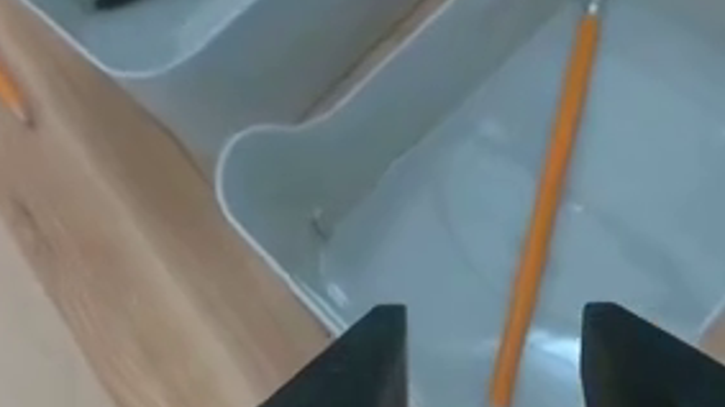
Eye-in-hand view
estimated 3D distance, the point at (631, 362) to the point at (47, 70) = 36.0 centimetres
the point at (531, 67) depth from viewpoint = 33.2 centimetres
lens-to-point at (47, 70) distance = 39.2 centimetres
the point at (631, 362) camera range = 8.6 centimetres
